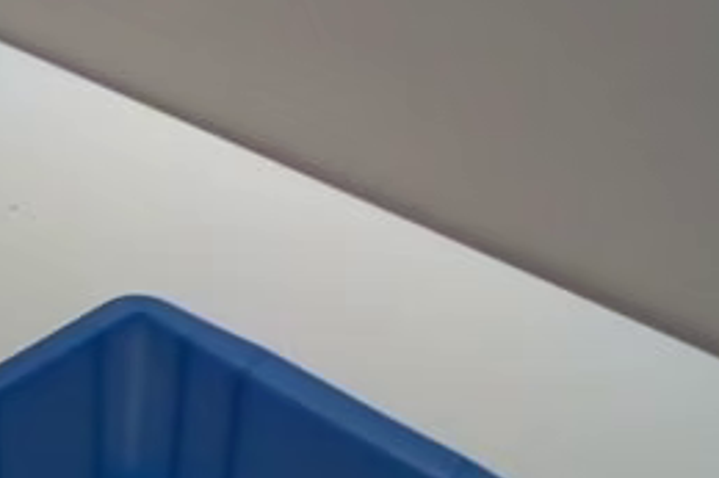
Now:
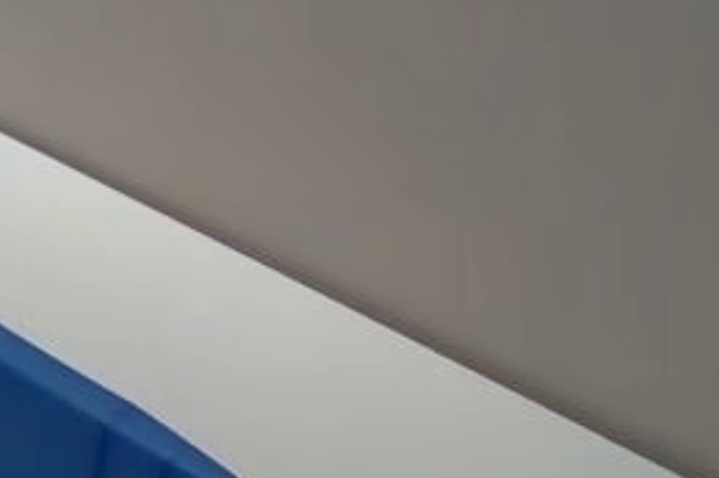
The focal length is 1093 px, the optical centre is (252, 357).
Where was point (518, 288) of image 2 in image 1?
out of view
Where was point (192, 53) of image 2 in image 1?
[430, 50]
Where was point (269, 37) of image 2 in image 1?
[520, 29]
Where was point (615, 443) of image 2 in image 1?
out of view
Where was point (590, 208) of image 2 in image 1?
out of view
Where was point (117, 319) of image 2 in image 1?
[375, 338]
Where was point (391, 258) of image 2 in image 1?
[657, 259]
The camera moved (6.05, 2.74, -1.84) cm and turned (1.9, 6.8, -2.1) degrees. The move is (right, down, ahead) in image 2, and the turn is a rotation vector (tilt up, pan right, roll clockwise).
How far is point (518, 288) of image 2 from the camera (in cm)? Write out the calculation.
Match in image 1: out of view, so can't triangulate
Depth ≈ 52.1 cm
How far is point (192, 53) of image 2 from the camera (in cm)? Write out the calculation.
Match in image 1: (430, 50)
Lens distortion: small
Corrected for the turn = (430, 50) rotated by (-1.9, -6.8, 2.1) degrees = (308, 97)
Shift in x = 308 − 192 = 116 px
Pixels from centre = 308 − 252 = 56 px
Depth = (focal length × move right − pixels from centre × move ahead) ÷ shift = (1093 × 6.05 − 56 × (-1.84)) ÷ 116 = (6612.65 − (-103.04)) ÷ 116 = 6715.69 ÷ 116 = 57.9 cm
